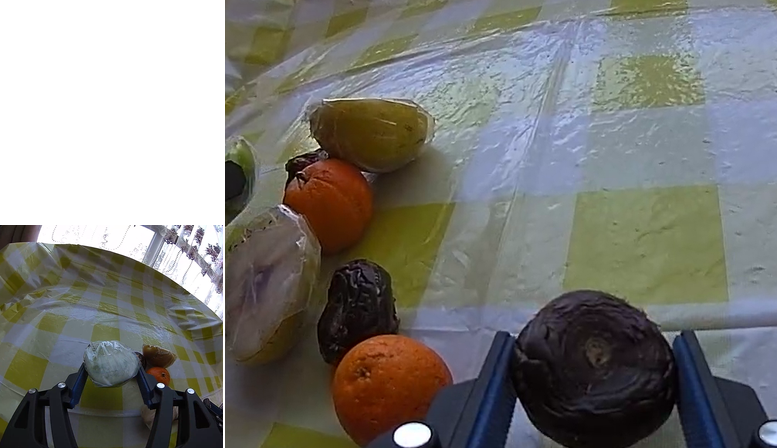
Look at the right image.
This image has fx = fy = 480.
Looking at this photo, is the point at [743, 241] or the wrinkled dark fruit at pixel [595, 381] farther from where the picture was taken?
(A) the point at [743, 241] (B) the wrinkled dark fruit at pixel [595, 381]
A
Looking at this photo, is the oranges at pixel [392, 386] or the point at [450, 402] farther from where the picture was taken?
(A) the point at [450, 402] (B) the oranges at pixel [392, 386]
B
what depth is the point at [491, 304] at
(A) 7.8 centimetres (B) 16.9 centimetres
B
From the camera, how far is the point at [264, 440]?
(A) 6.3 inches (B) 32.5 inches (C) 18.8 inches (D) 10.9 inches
A
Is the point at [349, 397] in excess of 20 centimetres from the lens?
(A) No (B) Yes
A
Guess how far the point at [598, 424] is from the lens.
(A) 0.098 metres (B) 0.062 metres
A
